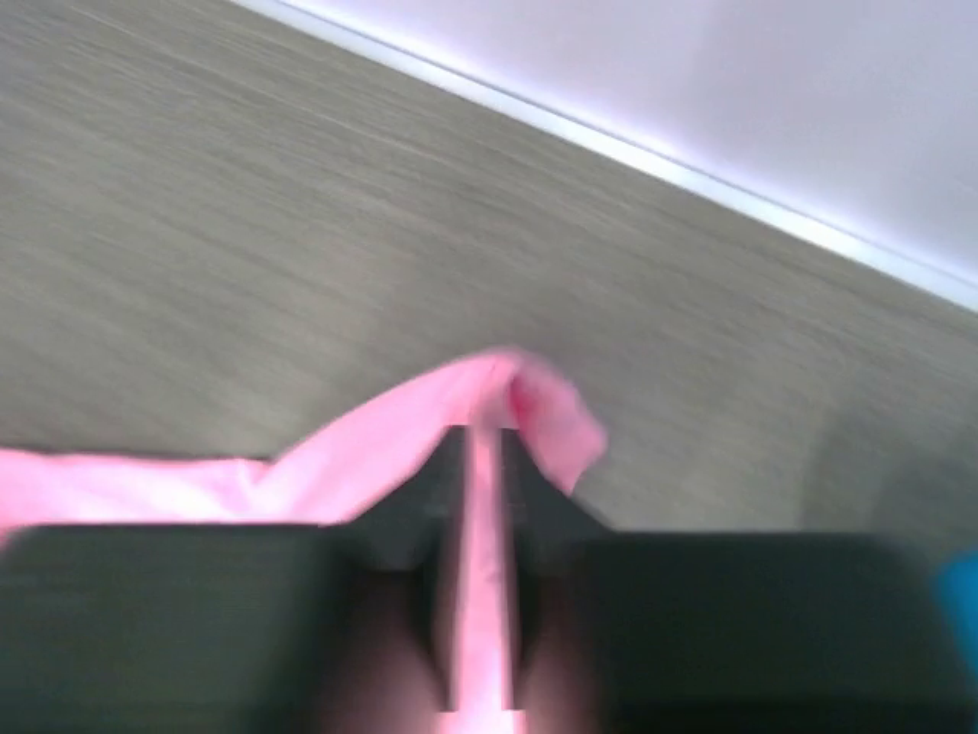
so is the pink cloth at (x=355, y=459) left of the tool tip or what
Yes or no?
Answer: yes
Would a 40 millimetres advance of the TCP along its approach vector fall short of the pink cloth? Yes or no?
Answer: yes
